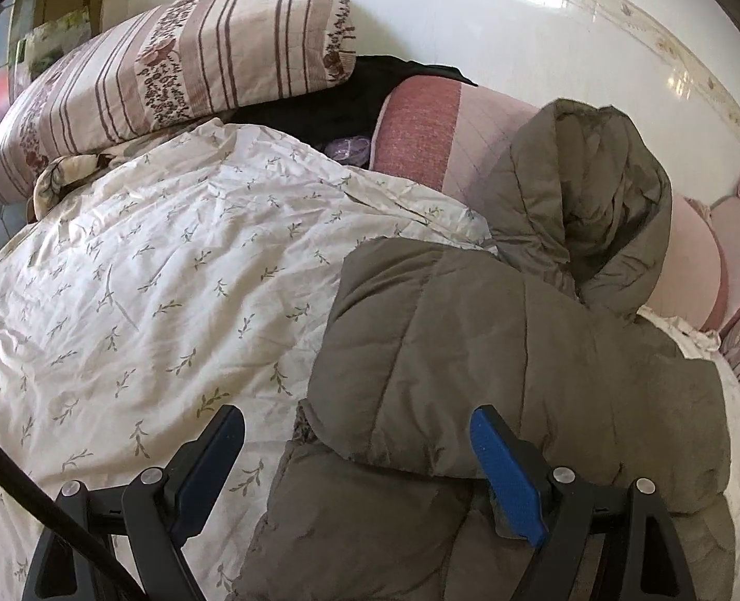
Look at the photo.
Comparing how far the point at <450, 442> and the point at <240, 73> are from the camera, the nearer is the point at <450, 442>.
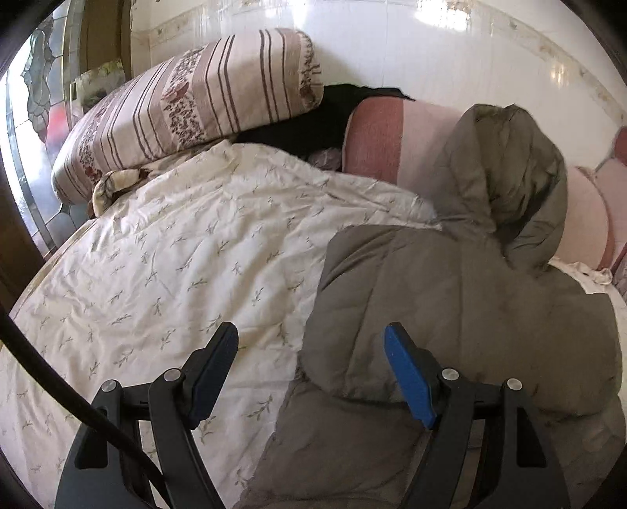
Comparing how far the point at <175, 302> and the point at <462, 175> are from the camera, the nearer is the point at <175, 302>.
